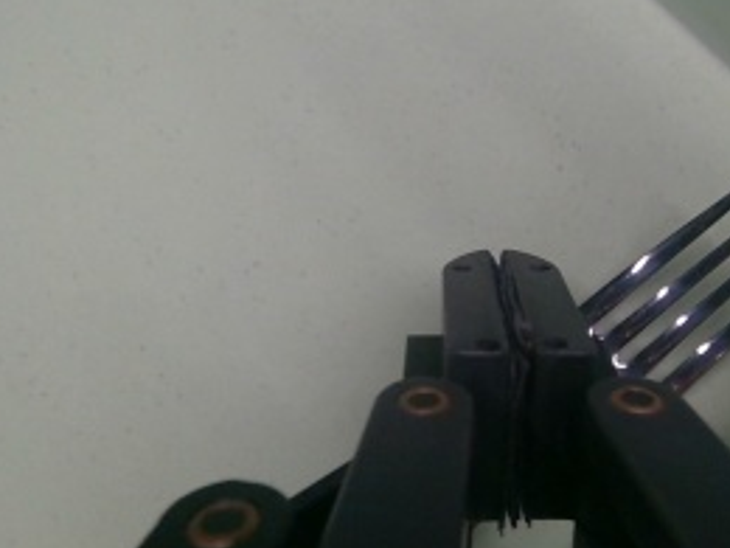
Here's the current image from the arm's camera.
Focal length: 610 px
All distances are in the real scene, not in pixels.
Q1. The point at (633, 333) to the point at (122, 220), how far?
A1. About 10.5 cm

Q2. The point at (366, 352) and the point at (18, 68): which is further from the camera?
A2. The point at (18, 68)

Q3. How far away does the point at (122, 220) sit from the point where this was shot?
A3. About 13.2 cm

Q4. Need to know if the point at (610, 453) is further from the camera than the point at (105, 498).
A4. No

